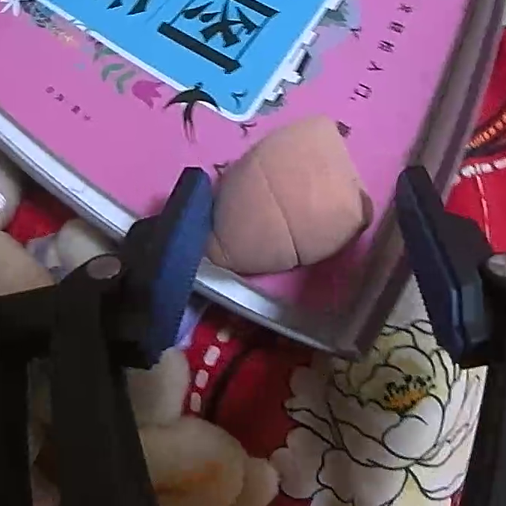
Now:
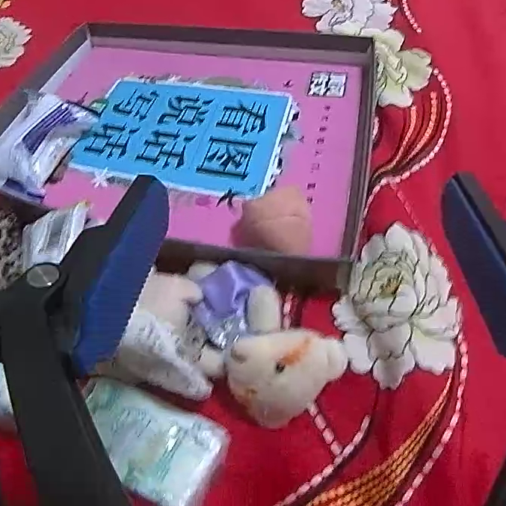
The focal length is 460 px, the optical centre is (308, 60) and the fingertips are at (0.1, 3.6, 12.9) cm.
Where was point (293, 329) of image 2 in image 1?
[199, 427]
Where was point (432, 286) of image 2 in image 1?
[467, 409]
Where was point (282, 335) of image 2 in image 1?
[175, 438]
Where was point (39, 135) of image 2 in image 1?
out of view
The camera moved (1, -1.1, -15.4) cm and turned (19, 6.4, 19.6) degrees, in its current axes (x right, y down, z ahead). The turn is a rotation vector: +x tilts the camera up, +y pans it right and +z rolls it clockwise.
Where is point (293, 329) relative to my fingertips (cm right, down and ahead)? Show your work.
Same point in image 1: (199, 427)
Lens distortion: too large to triangulate
Estimated depth ≈ 20.2 cm
Right of the camera ≈ -0.7 cm
Down from the camera ≈ 13.5 cm
From the fingertips = (right, down, depth) − fingertips = (-0.7, 13.5, 20.2) − (0.1, 3.6, 12.9) = (-0.8, 9.9, 7.3) cm
If I closed now, would that point be between the fingertips? no
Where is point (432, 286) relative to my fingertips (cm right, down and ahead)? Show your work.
Same point in image 1: (467, 409)
Lens distortion: too large to triangulate
Estimated depth ≈ 23.1 cm
Right of the camera ≈ 7.0 cm
Down from the camera ≈ 12.8 cm
From the fingertips = (right, down, depth) − fingertips = (7.0, 12.8, 23.1) − (0.1, 3.6, 12.9) = (6.9, 9.2, 10.2) cm
If I closed now, would that point be between the fingertips? no
